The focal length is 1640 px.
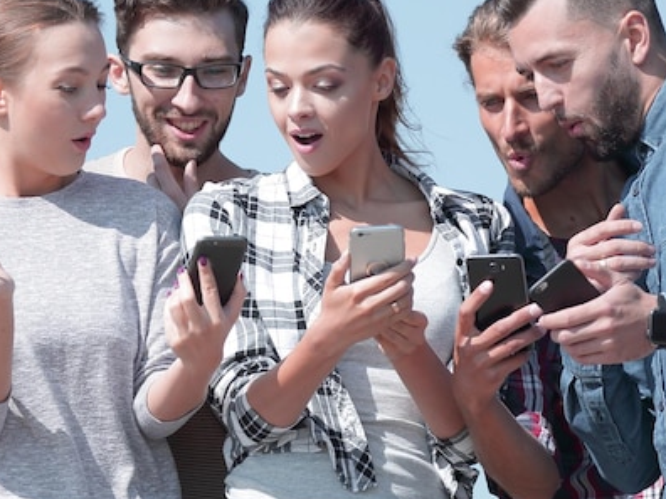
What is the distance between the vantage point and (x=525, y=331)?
546cm

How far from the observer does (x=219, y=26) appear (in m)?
6.47

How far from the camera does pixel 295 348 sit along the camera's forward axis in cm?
526

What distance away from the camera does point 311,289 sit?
559 cm

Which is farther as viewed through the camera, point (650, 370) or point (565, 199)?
point (565, 199)

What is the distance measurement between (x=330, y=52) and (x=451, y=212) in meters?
0.72

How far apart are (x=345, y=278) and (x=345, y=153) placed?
0.60 meters

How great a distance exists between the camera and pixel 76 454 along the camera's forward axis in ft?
17.7

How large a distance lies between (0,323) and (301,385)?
96 centimetres

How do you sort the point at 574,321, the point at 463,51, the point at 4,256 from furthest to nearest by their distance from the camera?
the point at 463,51
the point at 4,256
the point at 574,321

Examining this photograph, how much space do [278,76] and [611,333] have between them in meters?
1.74

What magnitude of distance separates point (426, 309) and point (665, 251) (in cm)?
98

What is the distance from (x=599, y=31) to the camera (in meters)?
5.33

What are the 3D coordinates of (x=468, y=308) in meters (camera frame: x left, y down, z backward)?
(-0.44, 0.19, -5.35)

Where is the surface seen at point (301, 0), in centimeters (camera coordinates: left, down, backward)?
(11, -89, -587)

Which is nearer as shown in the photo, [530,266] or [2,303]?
[2,303]

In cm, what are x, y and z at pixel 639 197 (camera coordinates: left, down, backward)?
(-96, -16, -511)

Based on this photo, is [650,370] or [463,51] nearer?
[650,370]

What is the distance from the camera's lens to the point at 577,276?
488cm

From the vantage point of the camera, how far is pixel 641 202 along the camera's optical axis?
16.7 ft

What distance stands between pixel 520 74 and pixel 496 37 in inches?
6.9

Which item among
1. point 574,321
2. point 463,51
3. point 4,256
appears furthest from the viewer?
point 463,51

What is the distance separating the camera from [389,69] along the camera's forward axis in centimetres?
601
